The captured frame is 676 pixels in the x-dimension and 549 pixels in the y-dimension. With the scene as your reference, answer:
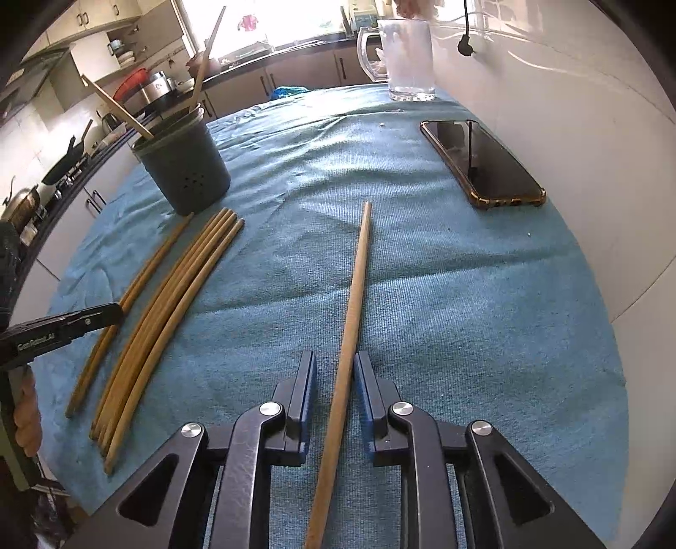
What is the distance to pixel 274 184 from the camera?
23.6cm

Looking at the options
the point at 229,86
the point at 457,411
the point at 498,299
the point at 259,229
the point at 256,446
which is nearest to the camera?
the point at 256,446

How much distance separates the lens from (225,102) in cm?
108.4

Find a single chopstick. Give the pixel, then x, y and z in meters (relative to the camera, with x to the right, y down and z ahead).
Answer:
[357, 286], at (0.014, -0.003, 0.150)

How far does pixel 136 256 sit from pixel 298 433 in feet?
0.91

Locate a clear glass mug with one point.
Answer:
[405, 58]

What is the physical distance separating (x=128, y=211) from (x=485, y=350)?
47.9 cm

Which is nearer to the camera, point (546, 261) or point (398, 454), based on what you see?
point (398, 454)

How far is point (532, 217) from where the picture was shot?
0.16 meters

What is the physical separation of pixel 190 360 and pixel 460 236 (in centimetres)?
20.1

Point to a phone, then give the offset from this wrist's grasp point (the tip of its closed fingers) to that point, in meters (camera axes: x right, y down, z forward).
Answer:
[481, 163], offset (0.138, -0.157, 0.063)

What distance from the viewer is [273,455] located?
0.07 metres

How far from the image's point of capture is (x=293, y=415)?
0.08 m

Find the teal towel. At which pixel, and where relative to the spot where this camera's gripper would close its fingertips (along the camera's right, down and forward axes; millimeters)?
[443, 296], offset (62, -34, 11)

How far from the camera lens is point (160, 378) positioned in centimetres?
14.4

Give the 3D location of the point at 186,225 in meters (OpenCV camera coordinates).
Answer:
(-0.153, -0.069, 0.232)

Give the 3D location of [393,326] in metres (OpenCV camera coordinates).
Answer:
(0.033, 0.018, 0.136)

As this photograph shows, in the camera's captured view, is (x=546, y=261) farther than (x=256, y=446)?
Yes

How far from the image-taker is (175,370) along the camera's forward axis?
14.6 cm

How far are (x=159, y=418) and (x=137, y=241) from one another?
22.3 cm

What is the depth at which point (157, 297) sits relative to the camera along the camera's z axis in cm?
18.0
